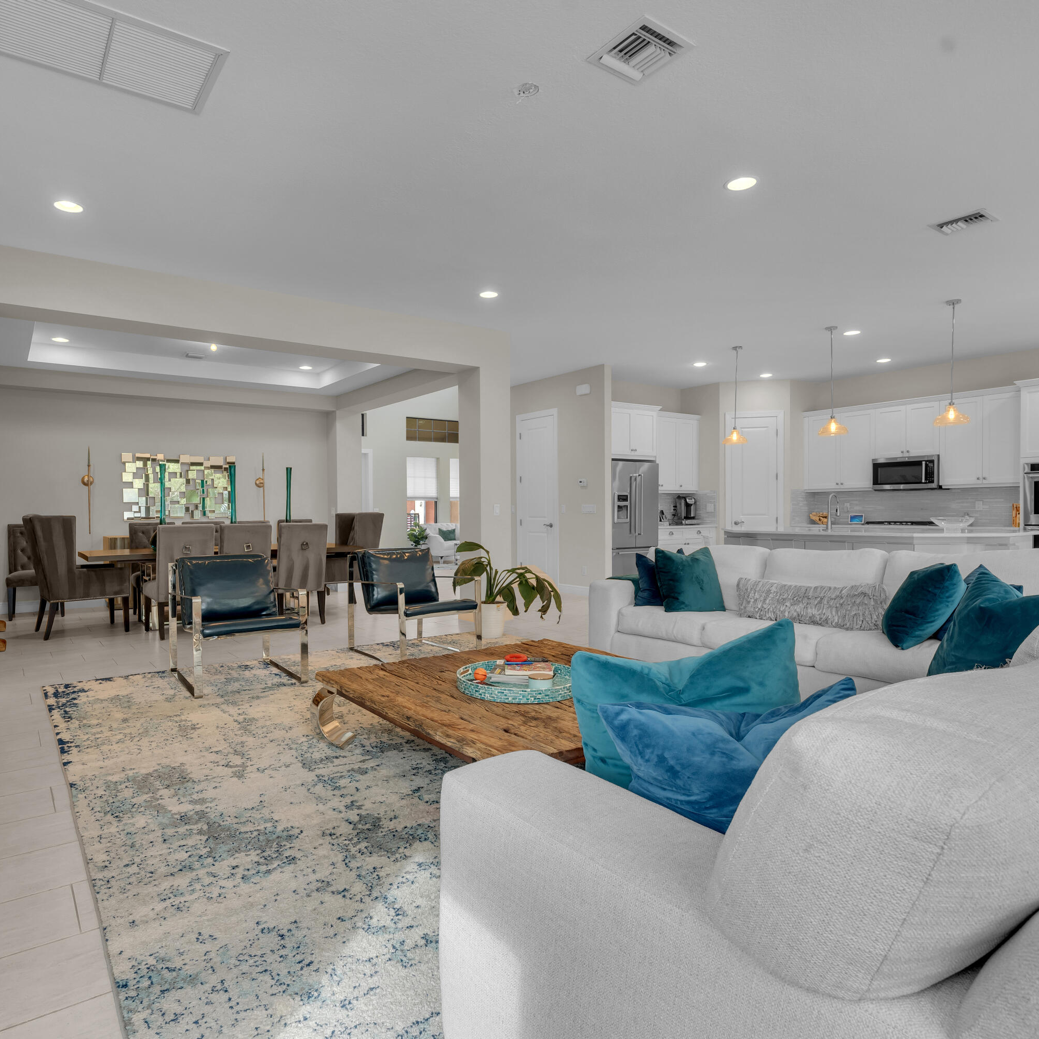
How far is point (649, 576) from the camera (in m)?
4.67
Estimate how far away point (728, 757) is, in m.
1.12
